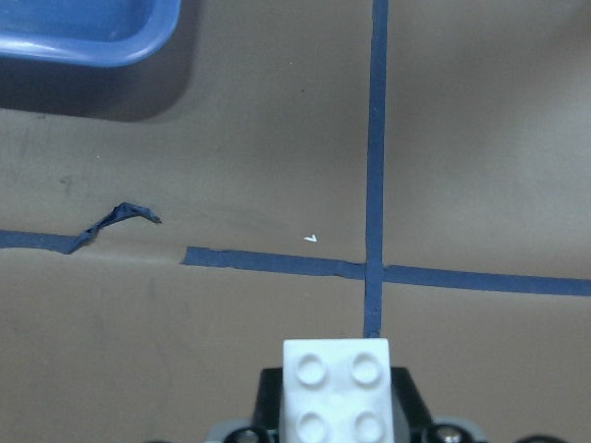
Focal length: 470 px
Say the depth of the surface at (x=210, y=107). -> About 10.9in.
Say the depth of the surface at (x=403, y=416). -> About 5.1in.
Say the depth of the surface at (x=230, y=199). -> About 10.5in.
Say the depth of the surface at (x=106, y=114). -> About 10.5in.
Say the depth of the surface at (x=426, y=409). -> About 5.0in.
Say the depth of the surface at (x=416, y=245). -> About 10.8in.
